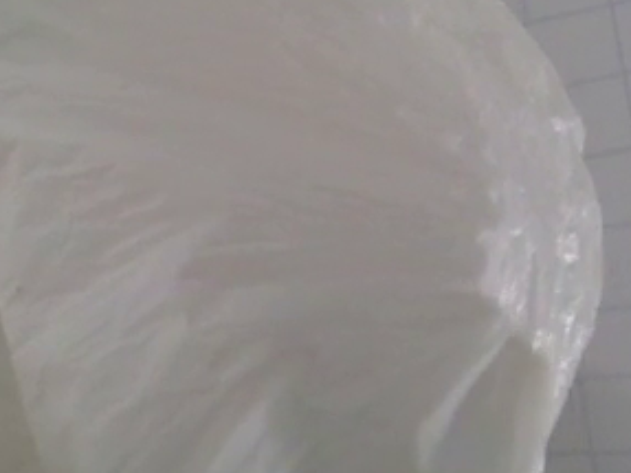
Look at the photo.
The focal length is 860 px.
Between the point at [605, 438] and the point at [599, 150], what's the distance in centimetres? Approx. 27.0 centimeters
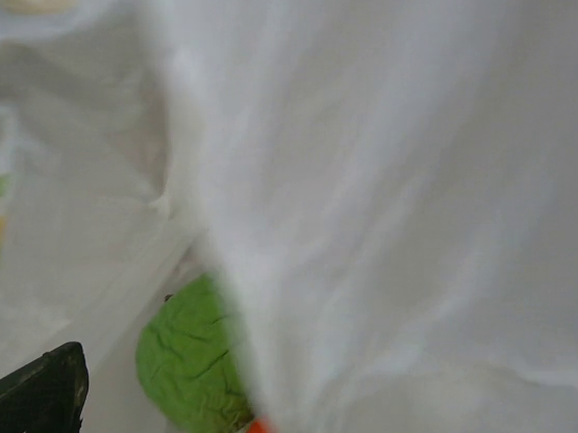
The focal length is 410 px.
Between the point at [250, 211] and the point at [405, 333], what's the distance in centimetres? Approx. 11.1 centimeters
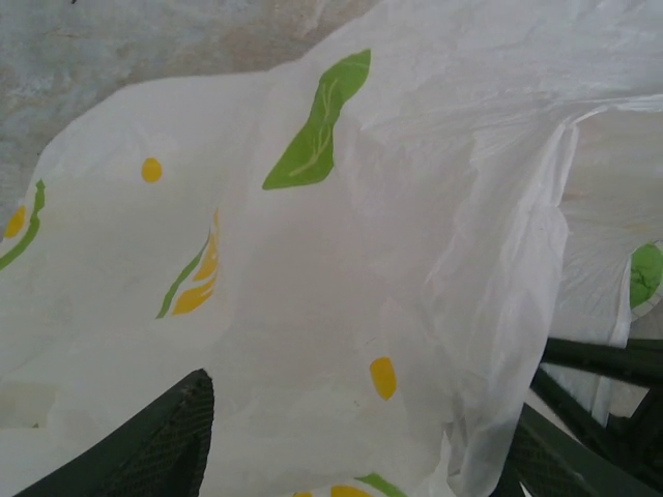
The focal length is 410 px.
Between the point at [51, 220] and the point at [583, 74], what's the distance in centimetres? Approx. 39.7 centimeters
